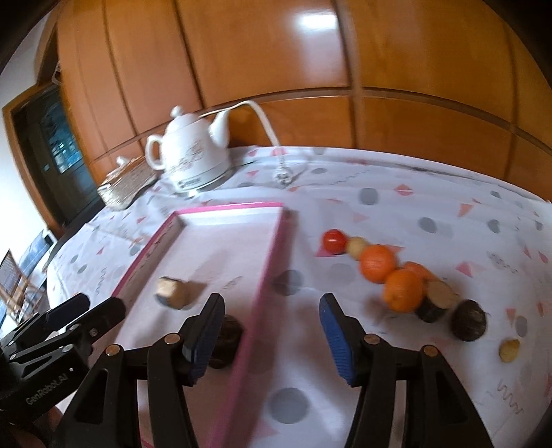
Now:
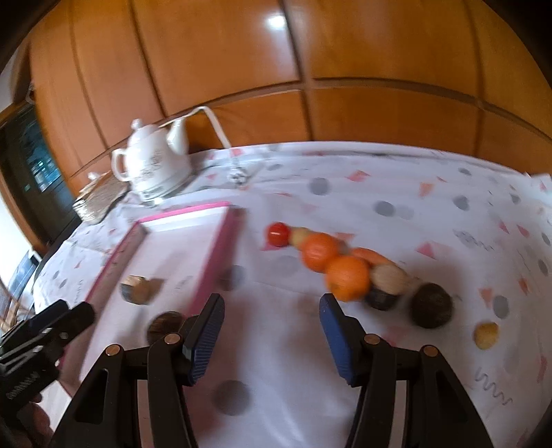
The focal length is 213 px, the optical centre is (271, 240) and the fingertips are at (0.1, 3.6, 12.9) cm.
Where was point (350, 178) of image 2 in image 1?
[396, 191]
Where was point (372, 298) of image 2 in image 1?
[423, 311]
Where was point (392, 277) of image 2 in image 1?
[441, 292]
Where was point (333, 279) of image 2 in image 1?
[390, 291]
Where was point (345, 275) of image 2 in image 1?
[402, 288]
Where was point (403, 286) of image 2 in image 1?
[450, 301]
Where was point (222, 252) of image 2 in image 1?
[276, 254]
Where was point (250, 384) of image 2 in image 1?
[305, 391]
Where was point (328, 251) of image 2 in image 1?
[386, 263]
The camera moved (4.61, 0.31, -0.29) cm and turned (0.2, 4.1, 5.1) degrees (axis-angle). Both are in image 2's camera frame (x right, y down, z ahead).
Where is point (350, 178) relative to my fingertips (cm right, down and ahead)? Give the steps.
Same point in image 1: (396, 191)
Lens distortion: too large to triangulate
Depth ≈ 28.1 cm
Right of the camera ≈ 11.4 cm
Down from the camera ≈ -8.9 cm
Offset = (right, down, depth) - fingertips = (11.4, -8.9, 28.1) - (0.1, 3.6, 12.9) = (11.3, -12.5, 15.2) cm
Would the fingertips close on that exact spot? no
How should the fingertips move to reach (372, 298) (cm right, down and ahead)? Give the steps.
Same point in image 1: (423, 311)
Lens distortion: too large to triangulate
Depth ≈ 16.3 cm
Right of the camera ≈ 8.7 cm
Down from the camera ≈ 5.0 cm
Offset = (right, down, depth) - fingertips = (8.7, 5.0, 16.3) - (0.1, 3.6, 12.9) = (8.6, 1.4, 3.4) cm
Would the fingertips close on that exact spot? no
